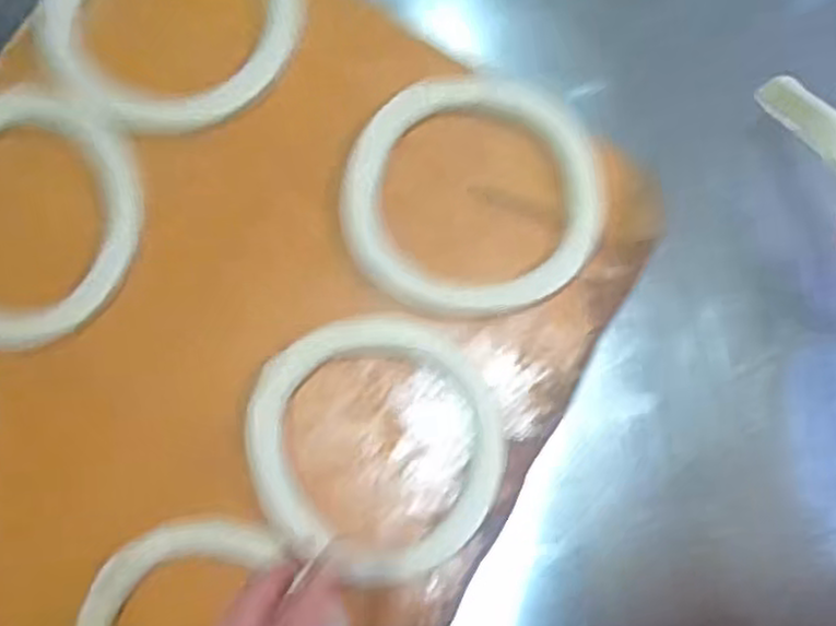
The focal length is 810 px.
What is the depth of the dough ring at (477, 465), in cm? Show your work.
Edge pixels: (376, 316), (376, 587)
Actual size ≈ 16.1 cm
Apparent size = 587 - 316 = 271 px
Depth = focal length * actual size / apparent size = 810 * 16.1 / 271 = 48.1 cm
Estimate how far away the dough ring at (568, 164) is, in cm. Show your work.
Edge pixels: (339, 198), (606, 198)
Actual size ≈ 16.7 cm
Apparent size = 606 - 339 = 267 px
Depth = focal length * actual size / apparent size = 810 * 16.7 / 267 = 50.7 cm
